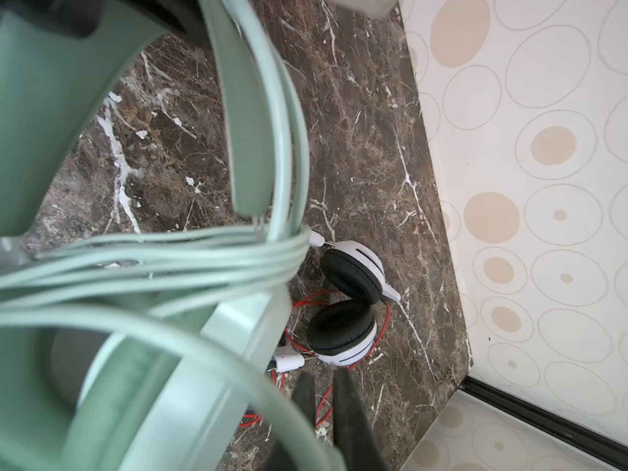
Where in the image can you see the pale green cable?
[152,269]

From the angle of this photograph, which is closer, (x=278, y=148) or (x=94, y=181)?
(x=278, y=148)

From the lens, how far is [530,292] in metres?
0.518

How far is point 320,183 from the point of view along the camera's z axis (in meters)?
0.418

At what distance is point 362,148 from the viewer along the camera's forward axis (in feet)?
1.521

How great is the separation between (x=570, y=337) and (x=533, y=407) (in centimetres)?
20.9

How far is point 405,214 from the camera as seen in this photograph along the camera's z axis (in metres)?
0.530

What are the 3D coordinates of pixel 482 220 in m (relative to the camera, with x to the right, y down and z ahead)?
(0.357, -0.029, 0.545)

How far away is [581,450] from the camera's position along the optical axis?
0.508 meters

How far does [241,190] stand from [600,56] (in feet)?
1.735

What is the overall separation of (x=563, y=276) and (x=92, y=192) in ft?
2.330

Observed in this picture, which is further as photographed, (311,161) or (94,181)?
(311,161)

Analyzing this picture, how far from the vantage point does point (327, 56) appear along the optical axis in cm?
42.2

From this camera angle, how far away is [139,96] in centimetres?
29.0

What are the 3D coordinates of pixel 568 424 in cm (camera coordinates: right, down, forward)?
(53.2, 36.9, 53.4)

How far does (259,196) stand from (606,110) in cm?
52.5

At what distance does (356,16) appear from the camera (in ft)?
1.489

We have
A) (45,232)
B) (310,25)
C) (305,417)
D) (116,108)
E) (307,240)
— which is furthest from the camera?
(310,25)
